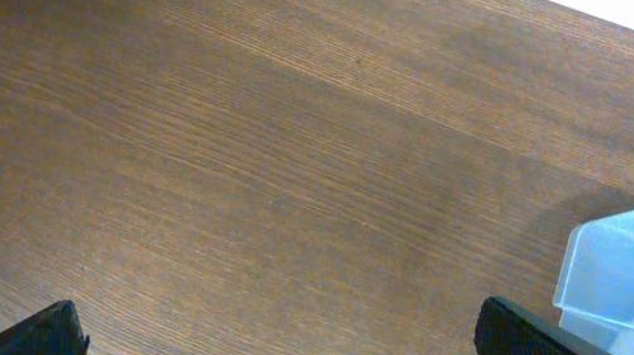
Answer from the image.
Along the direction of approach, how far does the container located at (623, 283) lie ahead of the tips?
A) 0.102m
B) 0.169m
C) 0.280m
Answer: B
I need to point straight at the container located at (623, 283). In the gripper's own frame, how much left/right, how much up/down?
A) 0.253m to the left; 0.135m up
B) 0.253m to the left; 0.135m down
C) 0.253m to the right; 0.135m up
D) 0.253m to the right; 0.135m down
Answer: D
